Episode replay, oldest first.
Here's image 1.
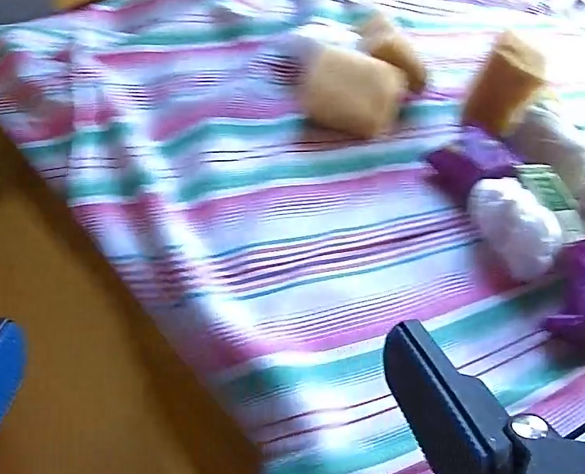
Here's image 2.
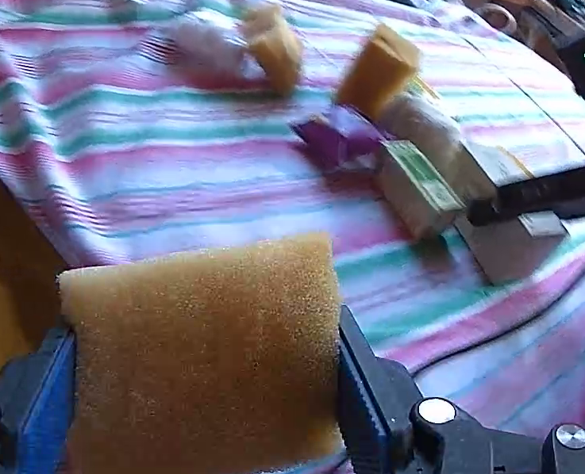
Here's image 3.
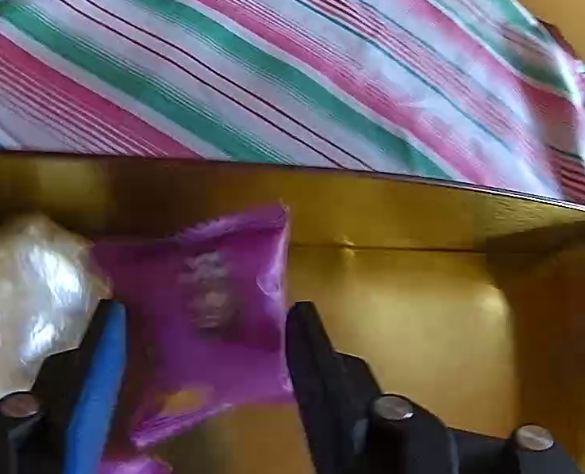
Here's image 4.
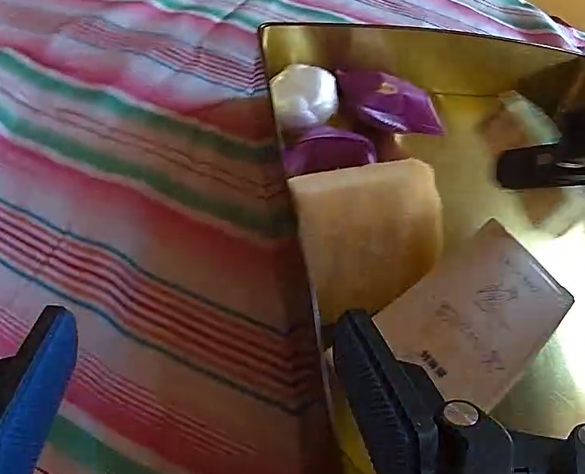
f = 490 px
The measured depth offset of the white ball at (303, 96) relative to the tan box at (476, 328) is 9.4 cm.
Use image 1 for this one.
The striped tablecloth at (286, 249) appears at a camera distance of 27.6 cm.
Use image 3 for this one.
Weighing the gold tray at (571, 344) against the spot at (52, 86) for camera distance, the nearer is the spot at (52, 86).
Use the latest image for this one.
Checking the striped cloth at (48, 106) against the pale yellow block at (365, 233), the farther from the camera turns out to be the striped cloth.
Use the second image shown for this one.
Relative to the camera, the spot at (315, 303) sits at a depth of 11.4 cm.
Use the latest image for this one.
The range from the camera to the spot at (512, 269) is 17.8 cm.
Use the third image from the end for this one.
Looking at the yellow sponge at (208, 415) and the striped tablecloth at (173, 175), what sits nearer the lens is the yellow sponge.
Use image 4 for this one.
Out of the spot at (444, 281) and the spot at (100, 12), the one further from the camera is the spot at (100, 12).
